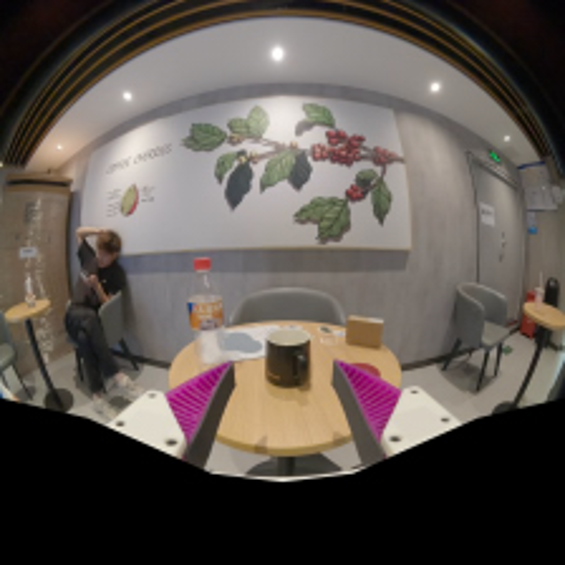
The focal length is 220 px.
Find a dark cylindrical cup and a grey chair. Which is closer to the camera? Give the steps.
Dark cylindrical cup: pixel (288, 356), depth: about 38.9 cm
Grey chair: pixel (291, 306), depth: about 136.5 cm
Compare the depths: 38.9 < 136.5
Closer: dark cylindrical cup
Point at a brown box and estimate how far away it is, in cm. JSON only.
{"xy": [364, 331], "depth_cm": 55.3}
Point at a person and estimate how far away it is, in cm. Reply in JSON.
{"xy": [102, 278], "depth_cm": 134.4}
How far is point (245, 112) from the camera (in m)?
1.29
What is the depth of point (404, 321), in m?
1.57
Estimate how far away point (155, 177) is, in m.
1.38
